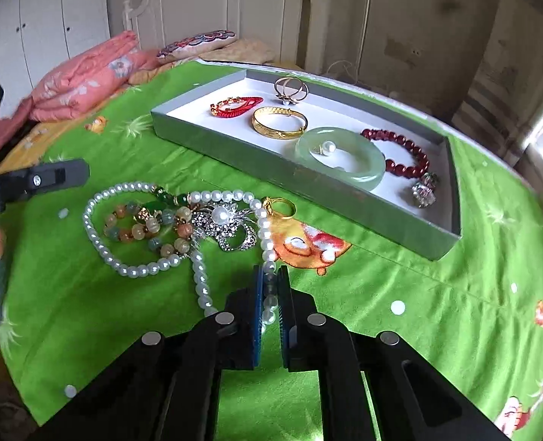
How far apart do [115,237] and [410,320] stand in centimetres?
20.2

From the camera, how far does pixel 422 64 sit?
64.8 centimetres

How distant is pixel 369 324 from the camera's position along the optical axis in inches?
4.49

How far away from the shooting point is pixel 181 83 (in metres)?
0.334

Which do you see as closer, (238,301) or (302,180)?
(238,301)

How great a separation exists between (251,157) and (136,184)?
98 mm

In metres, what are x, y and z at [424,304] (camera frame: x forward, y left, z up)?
(0.120, -0.098, -0.054)

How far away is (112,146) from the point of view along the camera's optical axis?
0.214 metres

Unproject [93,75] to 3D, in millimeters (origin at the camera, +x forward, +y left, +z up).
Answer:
(646, 776, 632)

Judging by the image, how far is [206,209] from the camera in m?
0.148

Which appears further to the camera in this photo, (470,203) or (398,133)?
(398,133)

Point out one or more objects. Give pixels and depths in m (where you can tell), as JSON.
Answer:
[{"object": "pastel bead bracelet", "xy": [146, 228]}, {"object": "silver brooch", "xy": [226, 220], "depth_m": 0.143}, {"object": "grey tray", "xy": [229, 148], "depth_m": 0.175}, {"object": "red cord bracelet", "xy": [235, 105]}, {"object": "long pearl necklace", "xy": [133, 270]}, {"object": "gold ring", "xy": [280, 207]}]

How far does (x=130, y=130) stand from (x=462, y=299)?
0.369m

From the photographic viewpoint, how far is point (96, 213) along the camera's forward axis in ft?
0.505

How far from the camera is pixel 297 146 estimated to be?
0.183 meters

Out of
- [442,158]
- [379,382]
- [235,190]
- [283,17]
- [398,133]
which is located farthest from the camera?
[283,17]

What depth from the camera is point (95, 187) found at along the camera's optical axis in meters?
0.173

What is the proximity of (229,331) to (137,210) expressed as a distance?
12.0cm
